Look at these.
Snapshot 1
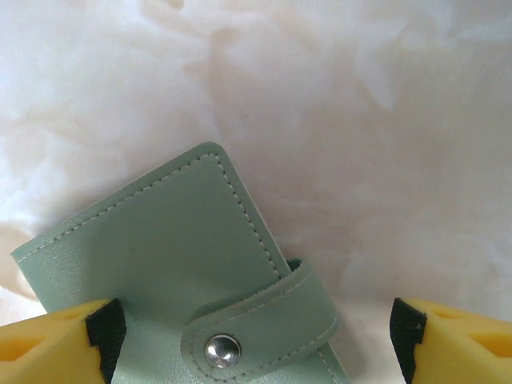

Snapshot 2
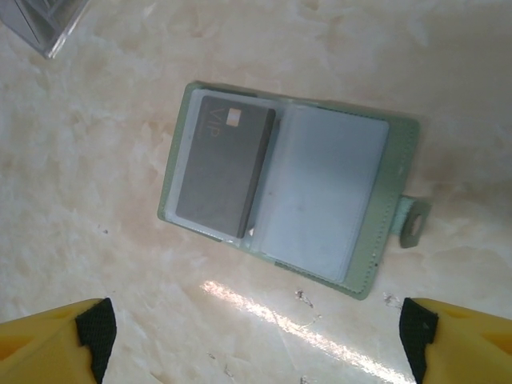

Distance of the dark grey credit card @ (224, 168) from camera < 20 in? Yep.
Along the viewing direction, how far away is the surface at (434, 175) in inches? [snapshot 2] Around 6.6 in.
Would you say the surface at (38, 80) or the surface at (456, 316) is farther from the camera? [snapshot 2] The surface at (38, 80).
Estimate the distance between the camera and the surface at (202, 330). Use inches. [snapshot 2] Around 9.0 in.
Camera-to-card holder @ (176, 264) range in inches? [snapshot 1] Around 3.7 in.
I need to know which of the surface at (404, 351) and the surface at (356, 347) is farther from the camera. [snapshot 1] The surface at (356, 347).
